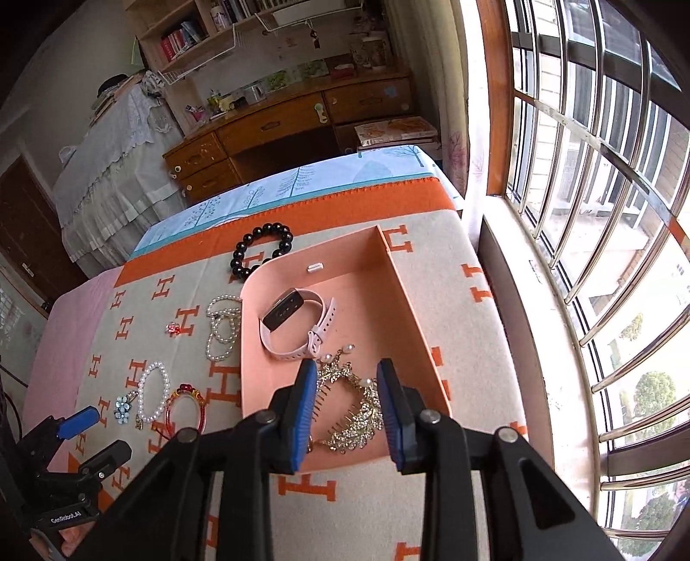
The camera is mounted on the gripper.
Query: How much farther from the viewer is pixel (526, 140) than the comb located at (368, 418)? I need it in centimetres. Round it. Reply in plain English.
Result: Around 42 centimetres, I think.
Query: checking depth order, pixel (537, 436) or pixel (421, 379) nearer the camera? Reply in plain English.
Result: Pixel (421, 379) is nearer.
Query: Depth estimate for pixel (536, 442), please. I need it in centimetres. Round it. Reply in plain English.
Result: Estimated at 44 centimetres.
Query: i need the depth for pixel (462, 178)
I need it in centimetres. Round it. Reply in plain English.
Result: Maybe 60 centimetres.
Query: Let me know the depth of pixel (181, 227). I need it in centimetres. Round it. Reply in plain English.
Result: About 46 centimetres from the camera.
